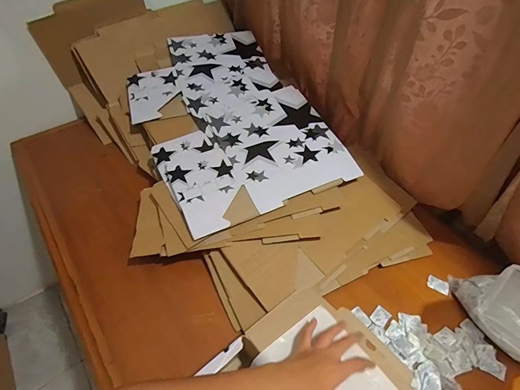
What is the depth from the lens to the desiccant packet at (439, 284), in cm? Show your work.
Opposite edges: (427, 280), (449, 290)
Actual span across the view ≈ 5.3 cm
Span in the image = √((449 − 427)² + (290 − 280)²) = 24 px
Focal length ≈ 300 px
Distance from the camera = focal length × actual span / span in the image = 300 × 5.3 / 24 = 66.2 cm
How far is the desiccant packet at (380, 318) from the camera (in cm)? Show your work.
Opposite edges: (373, 311), (387, 322)
Actual span across the view ≈ 3.5 cm
Span in the image = √((387 − 373)² + (322 − 311)²) = 18 px
Distance from the camera = focal length × actual span / span in the image = 300 × 3.5 / 18 = 58.3 cm
